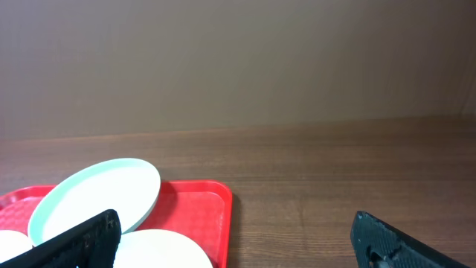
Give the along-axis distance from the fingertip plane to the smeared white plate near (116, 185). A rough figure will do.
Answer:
about 10 in
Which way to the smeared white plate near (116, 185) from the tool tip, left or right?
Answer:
left
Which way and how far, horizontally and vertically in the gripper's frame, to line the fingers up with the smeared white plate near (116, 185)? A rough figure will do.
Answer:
left by 8 in, down by 7 in
